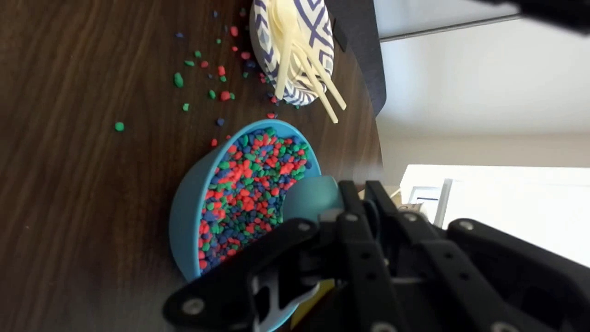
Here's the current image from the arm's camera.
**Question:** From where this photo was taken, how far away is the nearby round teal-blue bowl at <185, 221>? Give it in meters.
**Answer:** Somewhere near 0.225 meters.

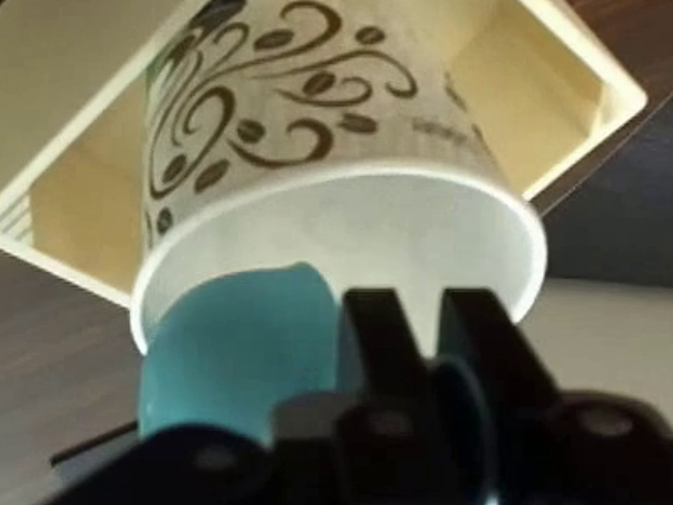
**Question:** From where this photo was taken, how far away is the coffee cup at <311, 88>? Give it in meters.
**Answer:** Somewhere near 0.245 meters.

